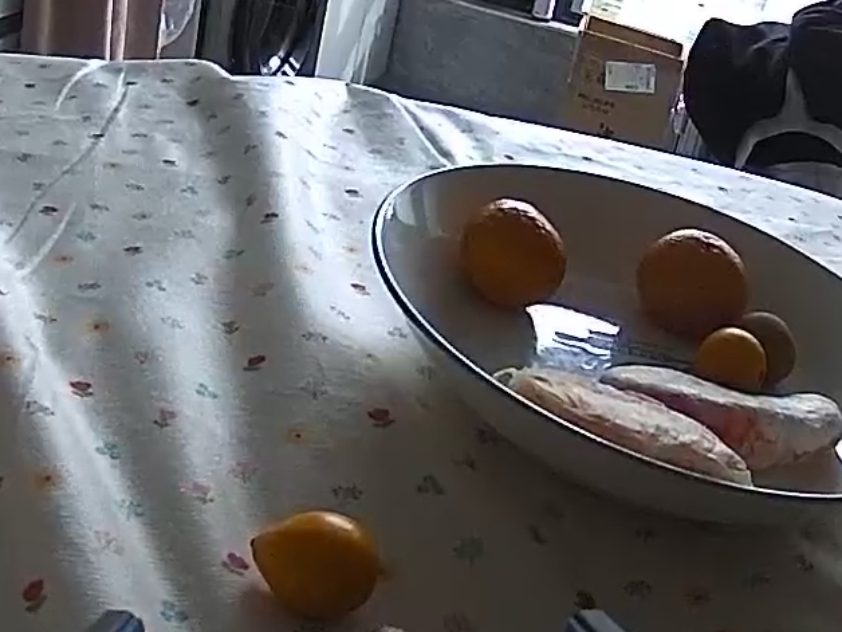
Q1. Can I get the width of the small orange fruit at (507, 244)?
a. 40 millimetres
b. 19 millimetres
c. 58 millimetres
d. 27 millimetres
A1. a

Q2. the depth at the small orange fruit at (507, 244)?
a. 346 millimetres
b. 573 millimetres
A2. a

